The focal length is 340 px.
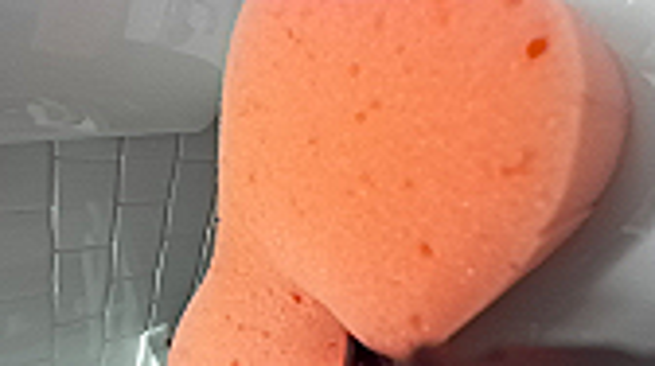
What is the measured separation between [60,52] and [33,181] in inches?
11.53

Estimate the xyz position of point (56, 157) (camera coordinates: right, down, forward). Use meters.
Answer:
(-0.349, -0.038, 0.452)

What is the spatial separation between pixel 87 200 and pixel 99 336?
0.30 meters

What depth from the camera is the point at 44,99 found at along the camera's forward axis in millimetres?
261

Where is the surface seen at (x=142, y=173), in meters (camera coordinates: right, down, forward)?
(-0.274, -0.020, 0.529)

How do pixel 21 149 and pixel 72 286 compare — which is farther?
pixel 72 286

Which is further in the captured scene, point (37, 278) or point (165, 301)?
point (165, 301)

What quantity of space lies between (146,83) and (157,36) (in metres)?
0.04

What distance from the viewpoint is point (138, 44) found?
271mm

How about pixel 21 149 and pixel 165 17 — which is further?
pixel 21 149

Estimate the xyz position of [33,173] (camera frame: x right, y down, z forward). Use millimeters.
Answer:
(-375, -17, 444)

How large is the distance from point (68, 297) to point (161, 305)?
172 mm

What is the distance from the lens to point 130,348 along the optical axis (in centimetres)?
69.8

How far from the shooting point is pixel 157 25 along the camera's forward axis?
27.0 centimetres

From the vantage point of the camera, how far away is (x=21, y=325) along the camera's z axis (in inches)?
21.01

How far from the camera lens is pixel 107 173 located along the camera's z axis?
19.66 inches

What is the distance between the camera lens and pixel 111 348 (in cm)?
66.8

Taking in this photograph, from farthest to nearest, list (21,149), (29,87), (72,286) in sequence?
(72,286)
(21,149)
(29,87)

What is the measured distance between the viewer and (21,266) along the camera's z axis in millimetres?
491

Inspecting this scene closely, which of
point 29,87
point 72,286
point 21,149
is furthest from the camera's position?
point 72,286

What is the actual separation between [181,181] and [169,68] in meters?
0.31

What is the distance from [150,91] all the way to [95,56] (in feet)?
0.16

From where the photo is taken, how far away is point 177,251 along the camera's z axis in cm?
64.7
